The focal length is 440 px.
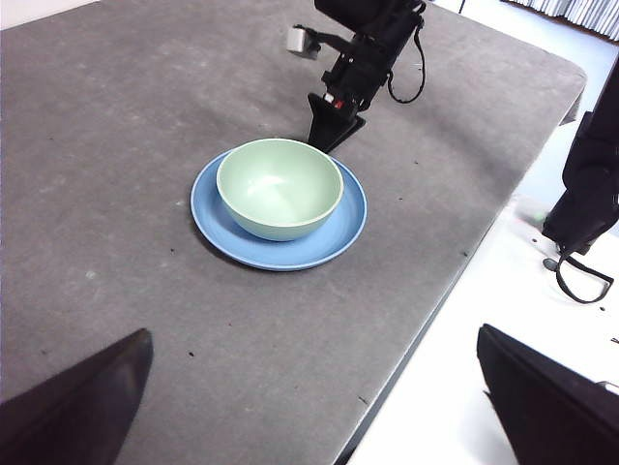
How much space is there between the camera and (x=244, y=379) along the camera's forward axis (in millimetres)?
390

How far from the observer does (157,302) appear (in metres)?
0.43

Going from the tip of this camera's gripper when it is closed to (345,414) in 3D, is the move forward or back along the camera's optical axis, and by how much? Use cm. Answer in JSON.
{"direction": "forward", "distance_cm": 25.9}

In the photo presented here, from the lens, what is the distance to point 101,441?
0.324ft

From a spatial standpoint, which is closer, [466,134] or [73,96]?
[73,96]

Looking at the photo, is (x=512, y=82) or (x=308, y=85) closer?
(x=308, y=85)

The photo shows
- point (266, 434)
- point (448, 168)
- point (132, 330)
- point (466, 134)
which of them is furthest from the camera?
point (466, 134)

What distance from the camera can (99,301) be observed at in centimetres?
42.1

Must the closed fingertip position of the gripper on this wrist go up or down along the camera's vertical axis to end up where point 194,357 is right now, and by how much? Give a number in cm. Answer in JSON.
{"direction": "down", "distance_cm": 8.3}

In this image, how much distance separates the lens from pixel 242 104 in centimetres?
66.1

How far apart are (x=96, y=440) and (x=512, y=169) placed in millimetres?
649

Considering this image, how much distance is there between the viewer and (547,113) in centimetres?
74.9

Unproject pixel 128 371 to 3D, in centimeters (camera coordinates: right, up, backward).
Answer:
(-4.6, -3.4, -10.8)

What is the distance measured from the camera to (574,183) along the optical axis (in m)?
0.48

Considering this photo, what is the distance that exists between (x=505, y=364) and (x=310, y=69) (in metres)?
0.72

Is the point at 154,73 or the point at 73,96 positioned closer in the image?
the point at 73,96

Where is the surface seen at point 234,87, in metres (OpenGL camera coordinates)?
(-0.128, 0.226, -0.685)

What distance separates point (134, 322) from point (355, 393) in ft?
0.70

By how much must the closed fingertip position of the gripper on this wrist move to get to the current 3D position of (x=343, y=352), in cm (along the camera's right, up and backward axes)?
(2.5, -8.4, -29.6)

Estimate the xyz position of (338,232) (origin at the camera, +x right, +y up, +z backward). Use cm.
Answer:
(2.5, 0.0, -50.1)

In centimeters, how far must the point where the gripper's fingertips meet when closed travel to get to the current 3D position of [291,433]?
28.0

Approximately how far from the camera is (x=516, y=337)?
0.45 m

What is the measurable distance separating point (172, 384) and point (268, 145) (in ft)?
0.91

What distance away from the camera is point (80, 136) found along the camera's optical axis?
1.868 feet

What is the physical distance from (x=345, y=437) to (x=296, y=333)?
10.2 centimetres

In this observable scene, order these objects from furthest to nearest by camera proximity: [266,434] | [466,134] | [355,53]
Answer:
[466,134] → [355,53] → [266,434]

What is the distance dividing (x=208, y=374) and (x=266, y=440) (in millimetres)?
76
